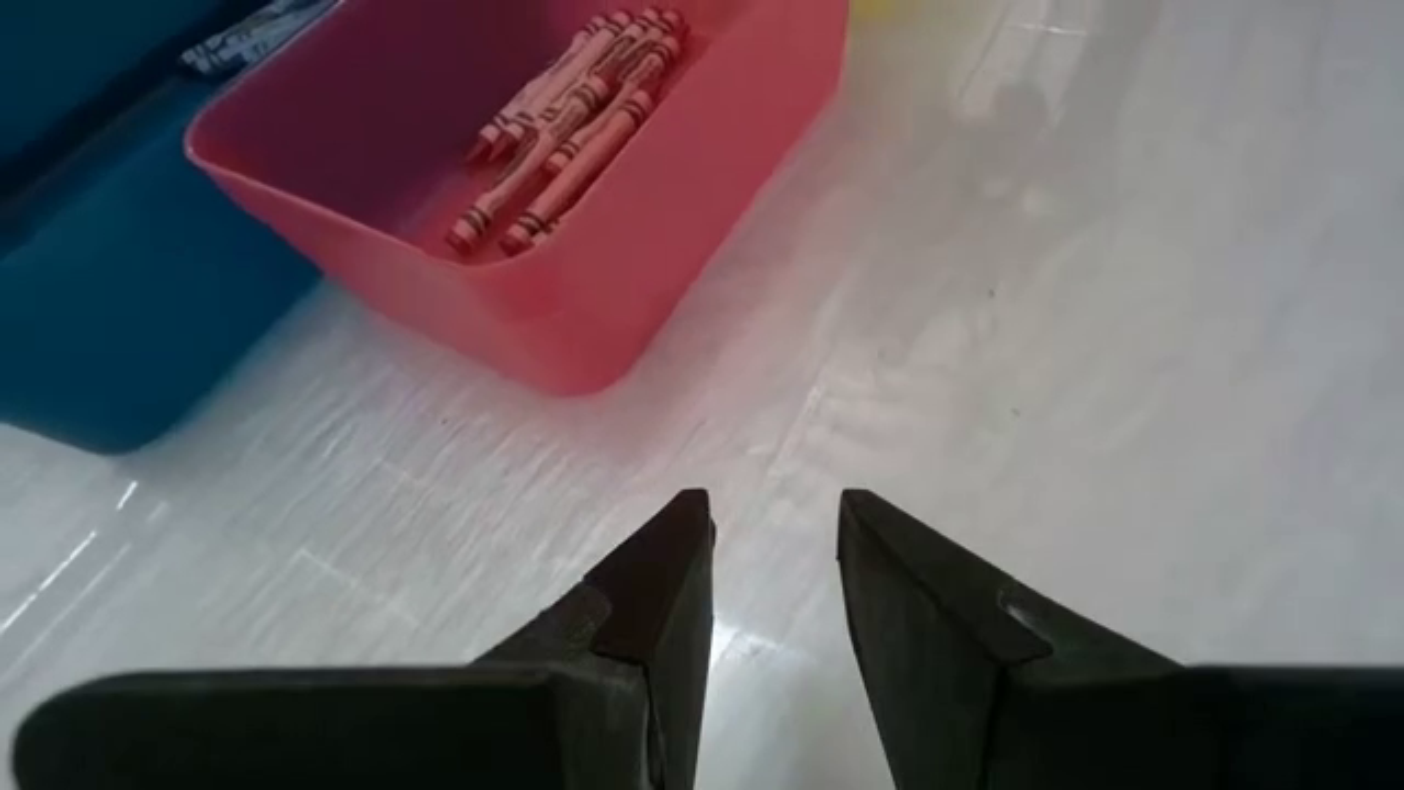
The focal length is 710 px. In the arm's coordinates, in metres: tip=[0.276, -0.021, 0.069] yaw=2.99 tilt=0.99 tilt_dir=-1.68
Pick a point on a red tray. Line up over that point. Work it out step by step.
Red tray: at (659, 242)
Going straight down, the gripper lands at: (774, 659)
Gap right in the picture ≈ -0.025 m
Gap up in the picture ≈ 0.099 m
Picture right, in the arm's axes = (cos(yaw), sin(yaw)) = (cos(2.99), sin(2.99)) = (-0.989, 0.151)
Picture up, in the arm's axes = (-sin(yaw), cos(yaw)) = (-0.151, -0.989)
Move = gap right × picture right + gap up × picture up = -0.025 × (-0.989, 0.151) + 0.099 × (-0.151, -0.989) = (0.010, -0.102) m
Target = tip + move = (0.276, -0.021) + (0.010, -0.102) = (0.286, -0.123) m
Length of the move = √(0.010² + (-0.102)²) = 0.102 m
Lined up before the move (within 0.02 m)? 0.102 ≥ 0.02, so no
